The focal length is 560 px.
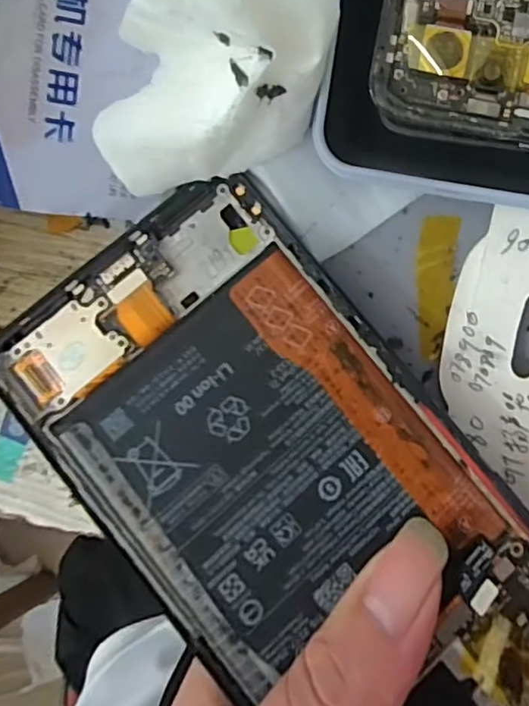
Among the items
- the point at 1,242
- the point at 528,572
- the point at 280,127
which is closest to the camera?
the point at 280,127

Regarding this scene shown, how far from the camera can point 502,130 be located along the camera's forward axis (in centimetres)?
11.3

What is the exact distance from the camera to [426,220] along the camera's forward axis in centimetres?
14.1

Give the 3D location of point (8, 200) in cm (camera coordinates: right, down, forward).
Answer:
(-6.4, -4.2, 15.9)

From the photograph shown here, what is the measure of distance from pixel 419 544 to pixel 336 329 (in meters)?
0.051

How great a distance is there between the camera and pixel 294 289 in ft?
0.473

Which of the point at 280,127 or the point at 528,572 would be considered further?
the point at 528,572

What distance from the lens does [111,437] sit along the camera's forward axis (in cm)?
15.6

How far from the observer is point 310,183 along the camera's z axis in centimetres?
14.0

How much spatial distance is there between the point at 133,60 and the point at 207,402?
8.6cm

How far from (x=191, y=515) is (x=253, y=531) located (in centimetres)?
1.5

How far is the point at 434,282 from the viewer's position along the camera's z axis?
14.7 centimetres

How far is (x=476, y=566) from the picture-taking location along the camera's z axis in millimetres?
146

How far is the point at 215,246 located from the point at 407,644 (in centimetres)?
9.8

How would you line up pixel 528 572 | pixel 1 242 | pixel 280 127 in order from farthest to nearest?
pixel 1 242
pixel 528 572
pixel 280 127

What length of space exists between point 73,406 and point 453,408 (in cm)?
9.3

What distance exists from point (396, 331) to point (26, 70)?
0.115 metres

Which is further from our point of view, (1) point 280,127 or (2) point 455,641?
(2) point 455,641

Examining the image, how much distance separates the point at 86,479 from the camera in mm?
158

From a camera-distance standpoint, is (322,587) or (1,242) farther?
(1,242)

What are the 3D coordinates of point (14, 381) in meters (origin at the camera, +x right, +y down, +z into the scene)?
(-0.056, 0.002, 0.160)

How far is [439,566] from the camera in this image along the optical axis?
0.140 meters

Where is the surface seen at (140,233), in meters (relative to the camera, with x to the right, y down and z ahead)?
(-0.030, -0.031, 0.149)
